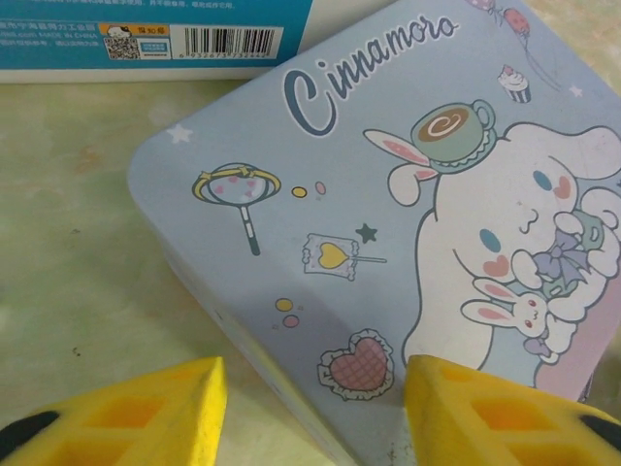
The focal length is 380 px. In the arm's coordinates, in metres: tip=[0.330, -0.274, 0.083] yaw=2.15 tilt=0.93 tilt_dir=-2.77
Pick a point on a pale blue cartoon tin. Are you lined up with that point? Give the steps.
Pale blue cartoon tin: at (388, 193)
Spot straight below the gripper: (314, 351)
Gap right in the picture ≈ 0.021 m
Gap up in the picture ≈ 0.045 m
Picture right, in the arm's axes = (cos(yaw), sin(yaw)) = (cos(2.15), sin(2.15)) = (-0.547, 0.837)
Picture up, in the arm's axes = (-sin(yaw), cos(yaw)) = (-0.837, -0.547)
Move = gap right × picture right + gap up × picture up = 0.021 × (-0.547, 0.837) + 0.045 × (-0.837, -0.547) = (-0.049, -0.007) m
New position = tip + move = (0.330, -0.274) + (-0.049, -0.007) = (0.281, -0.281) m
Distance to move = √((-0.049)² + (-0.007)²) = 0.049 m
Lined up (within 0.02 m)? 0.049 ≥ 0.02, so no
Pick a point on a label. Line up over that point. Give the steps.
Label: at (184, 41)
Spot straight below the gripper: (314, 351)
Gap right in the picture ≈ -0.049 m
Gap up in the picture ≈ 0.128 m
Picture right, in the arm's axes = (cos(yaw), sin(yaw)) = (cos(2.15), sin(2.15)) = (-0.547, 0.837)
Picture up, in the arm's axes = (-sin(yaw), cos(yaw)) = (-0.837, -0.547)
Move = gap right × picture right + gap up × picture up = -0.049 × (-0.547, 0.837) + 0.128 × (-0.837, -0.547) = (-0.080, -0.111) m
New position = tip + move = (0.330, -0.274) + (-0.080, -0.111) = (0.250, -0.385) m
Distance to move = √((-0.080)² + (-0.111)²) = 0.137 m
Already lined up (within 0.02 m)? 0.137 ≥ 0.02, so no
